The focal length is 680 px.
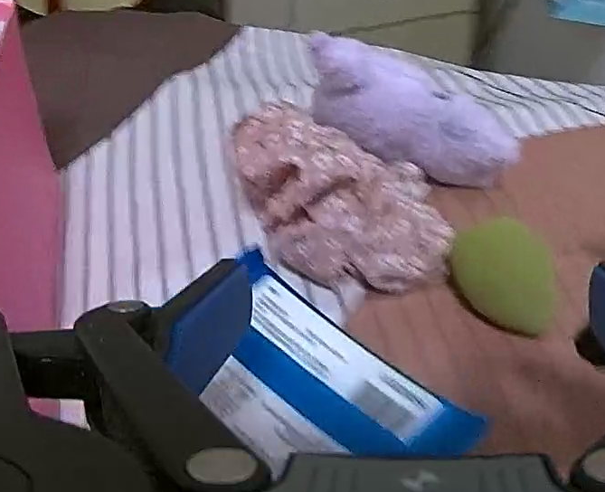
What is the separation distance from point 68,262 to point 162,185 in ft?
0.21

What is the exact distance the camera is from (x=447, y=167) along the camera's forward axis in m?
0.32

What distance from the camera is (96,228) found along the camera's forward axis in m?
0.32

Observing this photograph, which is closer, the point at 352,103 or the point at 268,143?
the point at 268,143

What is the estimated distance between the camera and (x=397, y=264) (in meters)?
0.28

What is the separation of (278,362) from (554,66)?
87.3 cm

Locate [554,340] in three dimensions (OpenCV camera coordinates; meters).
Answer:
(0.106, 0.043, 0.274)

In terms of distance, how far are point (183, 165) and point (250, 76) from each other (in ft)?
0.37

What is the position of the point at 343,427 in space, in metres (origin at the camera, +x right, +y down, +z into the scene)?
(0.012, 0.063, 0.229)

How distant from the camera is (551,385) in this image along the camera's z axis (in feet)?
0.85

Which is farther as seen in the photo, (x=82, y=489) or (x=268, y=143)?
(x=268, y=143)

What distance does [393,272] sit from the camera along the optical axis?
0.28 metres

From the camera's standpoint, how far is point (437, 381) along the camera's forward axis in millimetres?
264

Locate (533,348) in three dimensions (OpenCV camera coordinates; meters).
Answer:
(0.095, 0.046, 0.272)

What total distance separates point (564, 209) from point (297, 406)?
18.1cm

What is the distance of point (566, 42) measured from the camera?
91.2cm

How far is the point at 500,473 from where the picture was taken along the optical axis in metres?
0.06

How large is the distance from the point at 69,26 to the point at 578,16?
0.55 meters

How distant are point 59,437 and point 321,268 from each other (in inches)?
8.46

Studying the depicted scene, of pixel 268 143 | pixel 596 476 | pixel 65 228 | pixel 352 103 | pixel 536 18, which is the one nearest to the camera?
pixel 596 476

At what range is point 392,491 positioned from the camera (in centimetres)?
6.0

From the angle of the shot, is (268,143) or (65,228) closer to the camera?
(268,143)

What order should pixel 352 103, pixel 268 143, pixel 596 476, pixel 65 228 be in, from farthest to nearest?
pixel 65 228, pixel 352 103, pixel 268 143, pixel 596 476
